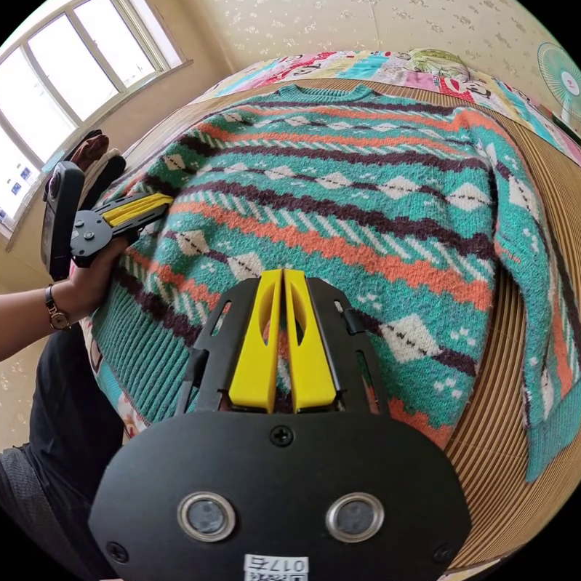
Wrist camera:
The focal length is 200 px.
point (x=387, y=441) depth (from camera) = 1.7 in.
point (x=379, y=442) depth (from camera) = 1.7 in.
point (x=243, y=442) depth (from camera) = 1.7 in.
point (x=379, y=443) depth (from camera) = 1.7 in.
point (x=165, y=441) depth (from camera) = 1.6 in.
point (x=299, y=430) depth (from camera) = 1.9 in.
